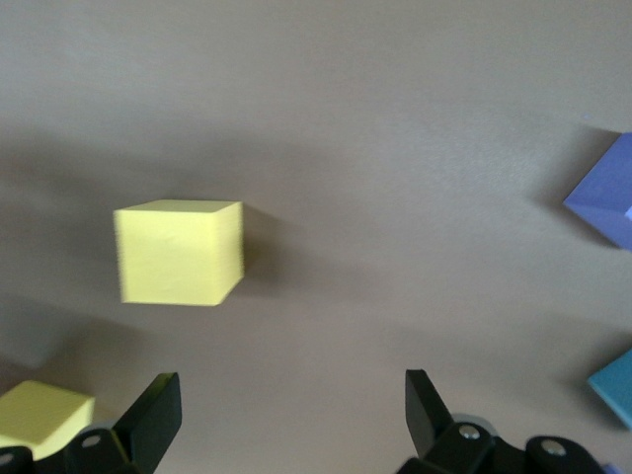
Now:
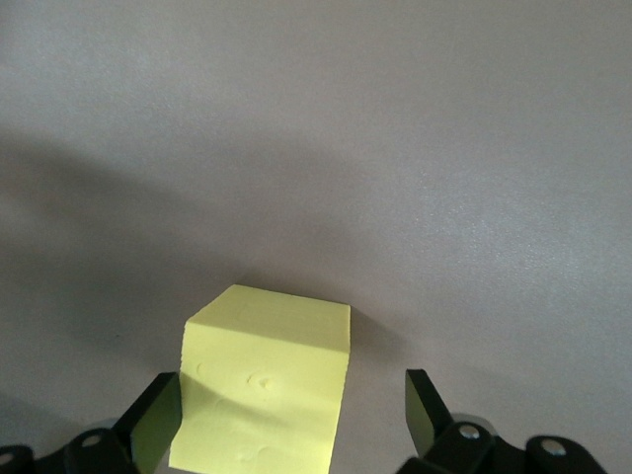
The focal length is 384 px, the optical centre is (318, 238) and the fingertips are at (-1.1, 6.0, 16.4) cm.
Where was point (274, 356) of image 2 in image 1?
[174, 221]
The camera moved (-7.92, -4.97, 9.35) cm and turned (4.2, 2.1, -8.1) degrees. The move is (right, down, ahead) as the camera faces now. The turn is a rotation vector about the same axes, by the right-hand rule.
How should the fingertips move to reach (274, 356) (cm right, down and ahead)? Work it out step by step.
Same point in image 1: (174, 221)
Lens distortion: small
Without the rotation = (174, 221) rotated by (-4.2, -2.1, 8.1) degrees = (160, 228)
Shift in y = 228 - 356 = -128 px
Pixels from centre = 228 - 238 = -10 px
Depth = (focal length · move down - pixels from centre · move ahead) / shift = (384 · (-4.97) - (-10) · 9.35) / (-128) = (-1908.48 - (-93.5)) / (-128) = -1814.98 / (-128) = 14.2 cm
Right of the camera = (x - centre x) · depth / focal length = (274 - 318) · 14.2 / 384 = -1.6 cm
Down from the camera = (y - centre y) · depth / focal length = (356 - 238) · 14.2 / 384 = 4.4 cm
From the fingertips = (right, down, depth) - fingertips = (-1.6, 4.4, 14.2) - (-1.1, 6.0, 16.4) = (-0.5, -1.6, -2.2) cm
Would closing now pinch that exact spot? no
